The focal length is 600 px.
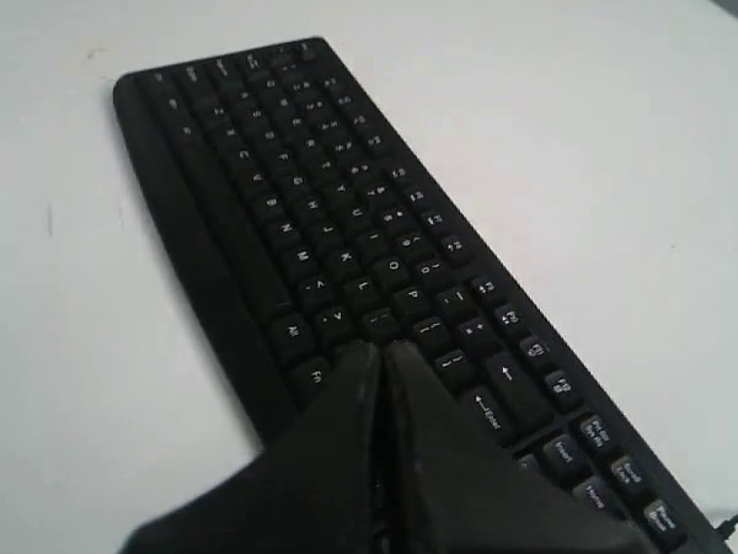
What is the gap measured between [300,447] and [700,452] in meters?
0.28

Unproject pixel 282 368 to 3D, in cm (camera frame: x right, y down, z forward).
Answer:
(-3.7, 3.9, 26.4)

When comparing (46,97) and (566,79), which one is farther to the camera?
(566,79)

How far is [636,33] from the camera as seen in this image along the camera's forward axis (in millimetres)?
519

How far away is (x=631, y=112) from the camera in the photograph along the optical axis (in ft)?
1.47

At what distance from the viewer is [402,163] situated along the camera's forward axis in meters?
0.34

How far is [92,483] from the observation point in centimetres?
24.0

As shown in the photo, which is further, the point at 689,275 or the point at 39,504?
the point at 689,275

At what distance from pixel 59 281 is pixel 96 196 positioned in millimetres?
55

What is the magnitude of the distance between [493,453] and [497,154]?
344 mm

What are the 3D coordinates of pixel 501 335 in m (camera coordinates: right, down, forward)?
(0.063, 0.028, 0.289)

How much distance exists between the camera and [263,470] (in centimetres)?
7.1

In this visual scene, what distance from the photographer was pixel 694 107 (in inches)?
18.30

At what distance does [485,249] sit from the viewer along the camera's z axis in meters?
0.32

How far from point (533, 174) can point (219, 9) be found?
0.836 ft

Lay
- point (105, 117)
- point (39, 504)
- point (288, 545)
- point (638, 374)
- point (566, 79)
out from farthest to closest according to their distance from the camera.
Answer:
1. point (566, 79)
2. point (105, 117)
3. point (638, 374)
4. point (39, 504)
5. point (288, 545)

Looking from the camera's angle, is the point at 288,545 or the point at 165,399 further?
the point at 165,399

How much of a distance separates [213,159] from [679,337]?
0.27 metres

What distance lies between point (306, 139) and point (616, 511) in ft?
0.77

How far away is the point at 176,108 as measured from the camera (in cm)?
34.3

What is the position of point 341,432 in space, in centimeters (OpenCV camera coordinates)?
(-0.4, 2.1, 8.2)

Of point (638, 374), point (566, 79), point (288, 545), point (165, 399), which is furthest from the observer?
point (566, 79)

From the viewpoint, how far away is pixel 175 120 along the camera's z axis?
1.107 ft
